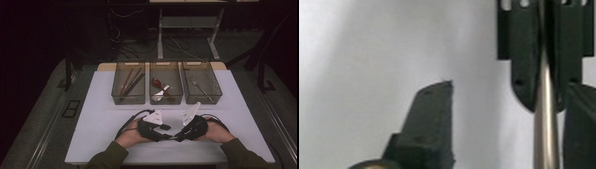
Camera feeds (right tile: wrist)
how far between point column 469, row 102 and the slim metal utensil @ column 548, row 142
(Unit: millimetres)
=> 74
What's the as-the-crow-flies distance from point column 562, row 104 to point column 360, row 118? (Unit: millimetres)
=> 98
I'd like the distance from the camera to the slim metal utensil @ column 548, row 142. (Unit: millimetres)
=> 113
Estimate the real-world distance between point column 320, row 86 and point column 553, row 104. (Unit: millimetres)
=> 119
